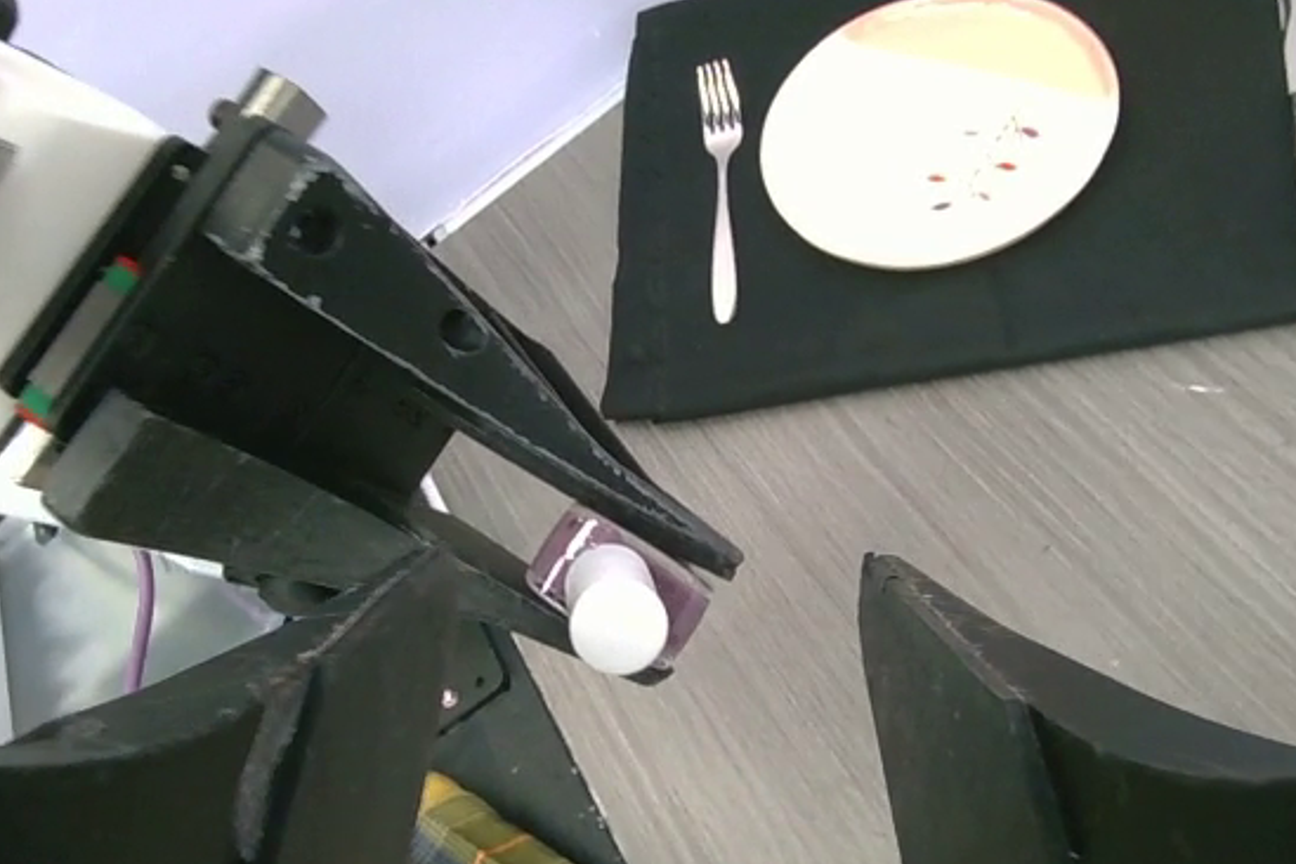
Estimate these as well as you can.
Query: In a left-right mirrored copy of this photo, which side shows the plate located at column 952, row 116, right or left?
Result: left
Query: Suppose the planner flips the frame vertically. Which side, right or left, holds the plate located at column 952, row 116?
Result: right
